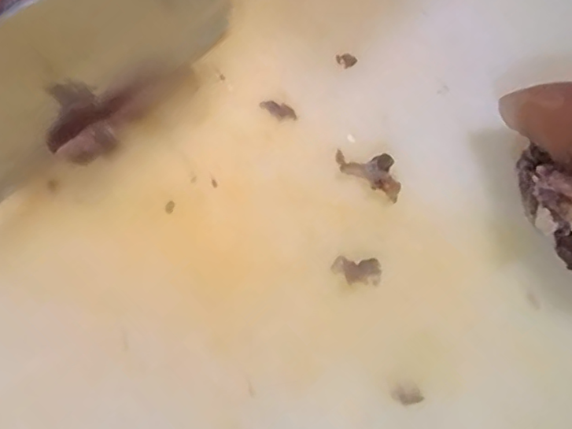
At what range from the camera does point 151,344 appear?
0.694 ft

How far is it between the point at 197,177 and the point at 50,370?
94 millimetres

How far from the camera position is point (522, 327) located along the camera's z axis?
8.67 inches

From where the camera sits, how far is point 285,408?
0.678 feet

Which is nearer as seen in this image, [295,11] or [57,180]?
[57,180]

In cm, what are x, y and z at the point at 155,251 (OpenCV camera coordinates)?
(-5.4, 1.5, 22.1)

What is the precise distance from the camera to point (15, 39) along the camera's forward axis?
225 mm

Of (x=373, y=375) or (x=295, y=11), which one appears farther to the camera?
(x=295, y=11)

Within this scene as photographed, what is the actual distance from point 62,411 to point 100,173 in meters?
0.094

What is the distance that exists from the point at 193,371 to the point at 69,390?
0.047 m

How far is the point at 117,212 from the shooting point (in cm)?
22.4

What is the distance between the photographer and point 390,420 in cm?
20.6

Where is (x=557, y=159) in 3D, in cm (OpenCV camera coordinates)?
(9.5, -2.0, 20.1)

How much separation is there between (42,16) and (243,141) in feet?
0.339

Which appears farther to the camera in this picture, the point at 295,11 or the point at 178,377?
the point at 295,11

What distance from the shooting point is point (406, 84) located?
0.821 ft

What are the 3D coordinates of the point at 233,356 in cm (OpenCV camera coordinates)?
(-2.1, 5.3, 21.2)

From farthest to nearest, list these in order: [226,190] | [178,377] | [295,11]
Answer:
[295,11] → [226,190] → [178,377]

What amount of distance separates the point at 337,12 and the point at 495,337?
0.160 m

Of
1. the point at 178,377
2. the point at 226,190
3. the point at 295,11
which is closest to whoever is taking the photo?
the point at 178,377

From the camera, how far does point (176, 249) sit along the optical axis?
0.728 feet

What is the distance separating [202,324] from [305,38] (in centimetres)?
13.9

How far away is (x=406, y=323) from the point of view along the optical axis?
219 mm
